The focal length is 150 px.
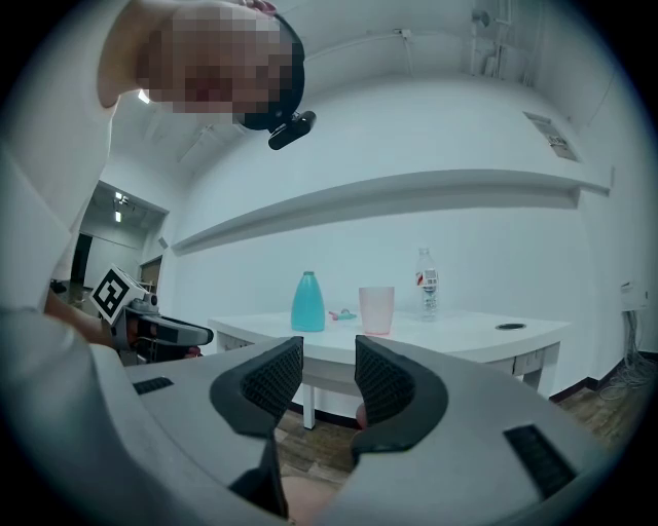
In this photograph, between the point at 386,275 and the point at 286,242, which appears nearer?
the point at 386,275

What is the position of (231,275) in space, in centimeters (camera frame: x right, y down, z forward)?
(-91.5, 14.3, 135.9)

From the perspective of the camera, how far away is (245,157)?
4.955 ft

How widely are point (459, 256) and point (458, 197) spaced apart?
364mm

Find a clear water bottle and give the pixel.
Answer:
[427,282]

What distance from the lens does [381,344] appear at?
9.2 cm

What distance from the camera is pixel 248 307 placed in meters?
1.183

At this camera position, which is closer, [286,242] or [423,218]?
[423,218]

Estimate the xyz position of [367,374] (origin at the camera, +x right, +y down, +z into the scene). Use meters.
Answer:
(0.027, 0.075, 0.088)

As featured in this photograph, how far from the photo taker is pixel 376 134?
865 millimetres

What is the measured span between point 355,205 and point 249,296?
3.570ft

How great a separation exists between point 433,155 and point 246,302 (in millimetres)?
1688

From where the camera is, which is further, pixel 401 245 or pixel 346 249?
pixel 346 249

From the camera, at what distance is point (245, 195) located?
50.64 inches

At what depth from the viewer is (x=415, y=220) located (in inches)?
31.89

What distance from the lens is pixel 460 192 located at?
721 mm

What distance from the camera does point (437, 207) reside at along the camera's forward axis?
769 mm

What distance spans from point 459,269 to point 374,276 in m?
0.458
